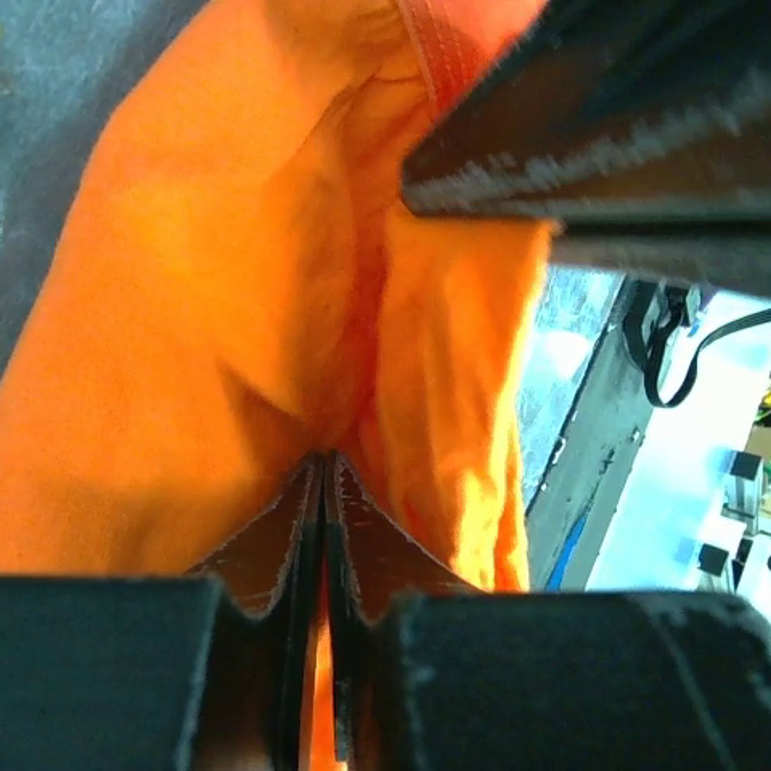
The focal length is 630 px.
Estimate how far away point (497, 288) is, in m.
0.089
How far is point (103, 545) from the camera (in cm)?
10.8
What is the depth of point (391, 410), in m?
0.113
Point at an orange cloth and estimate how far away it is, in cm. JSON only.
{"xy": [248, 309], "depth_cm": 11.4}
